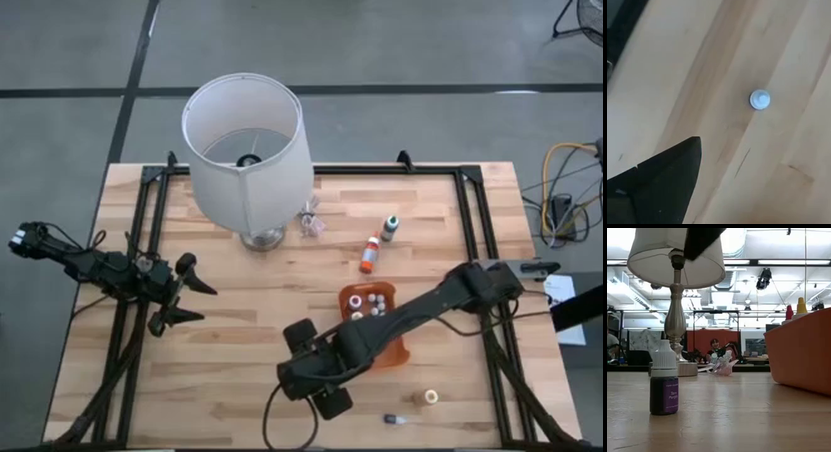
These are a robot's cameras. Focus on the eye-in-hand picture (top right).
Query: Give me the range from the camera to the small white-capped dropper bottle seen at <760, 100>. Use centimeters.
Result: The estimated depth of the small white-capped dropper bottle seen at <760, 100> from the camera is 19cm.
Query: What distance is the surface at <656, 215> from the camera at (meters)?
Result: Along the camera's viewing axis, the surface at <656, 215> is 0.07m out.
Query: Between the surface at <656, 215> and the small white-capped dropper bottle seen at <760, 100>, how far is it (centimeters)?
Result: The small white-capped dropper bottle seen at <760, 100> and the surface at <656, 215> sit about 13cm from each other.
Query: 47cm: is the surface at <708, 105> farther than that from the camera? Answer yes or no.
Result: no
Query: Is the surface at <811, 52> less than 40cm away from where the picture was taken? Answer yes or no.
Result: yes
